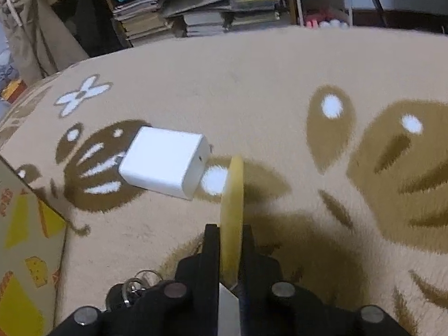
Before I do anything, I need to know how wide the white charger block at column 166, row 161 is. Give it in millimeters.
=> 68
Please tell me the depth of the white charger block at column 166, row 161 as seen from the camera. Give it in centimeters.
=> 22.6
